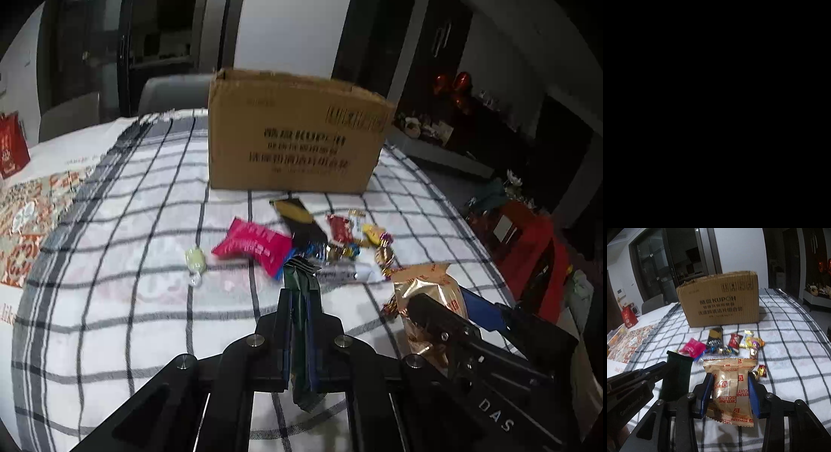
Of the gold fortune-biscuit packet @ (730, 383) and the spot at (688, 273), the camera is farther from the spot at (688, 273).
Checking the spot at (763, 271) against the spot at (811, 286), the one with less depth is the spot at (763, 271).
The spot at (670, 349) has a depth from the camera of 0.31 meters.
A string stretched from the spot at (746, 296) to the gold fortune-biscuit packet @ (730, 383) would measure 0.23 meters.
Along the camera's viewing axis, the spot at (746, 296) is 0.26 meters out.
